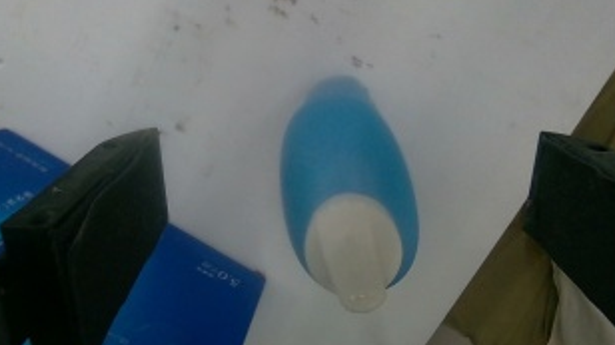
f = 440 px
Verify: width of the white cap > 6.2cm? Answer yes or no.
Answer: No
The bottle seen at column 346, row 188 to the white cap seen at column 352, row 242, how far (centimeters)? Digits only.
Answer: 2.4
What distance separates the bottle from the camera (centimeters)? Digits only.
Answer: 15.9
